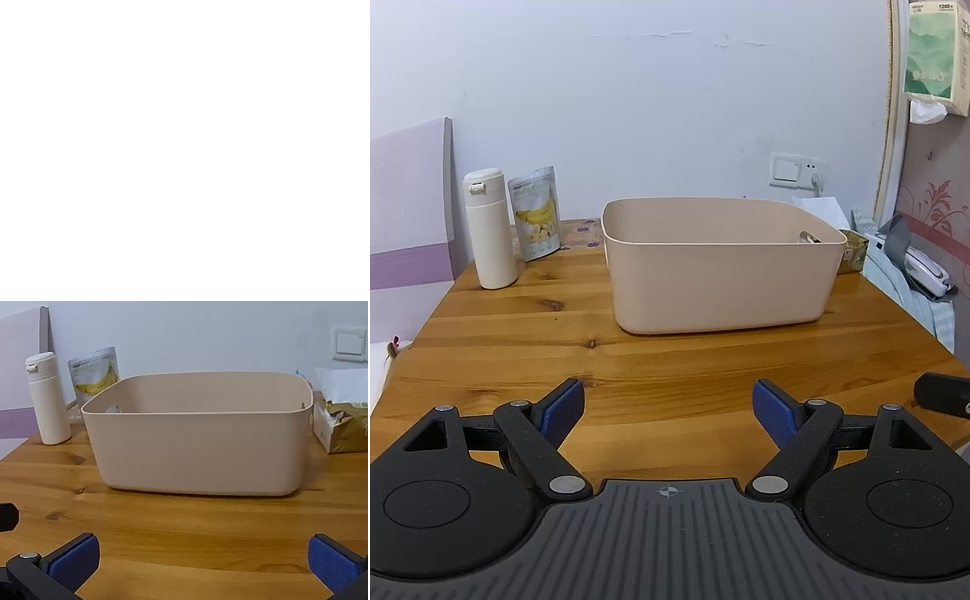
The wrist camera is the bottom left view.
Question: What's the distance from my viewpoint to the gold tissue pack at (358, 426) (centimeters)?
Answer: That's 46.3 cm.

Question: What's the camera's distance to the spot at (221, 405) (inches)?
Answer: I'd estimate 21.8 in.

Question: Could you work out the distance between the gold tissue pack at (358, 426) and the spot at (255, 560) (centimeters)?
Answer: The distance is about 29.6 cm.

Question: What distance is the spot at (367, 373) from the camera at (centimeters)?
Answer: I'd estimate 52.6 cm.

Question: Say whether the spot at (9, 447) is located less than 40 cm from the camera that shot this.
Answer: no

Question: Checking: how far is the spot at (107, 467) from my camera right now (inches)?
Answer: 16.9 in from the camera.

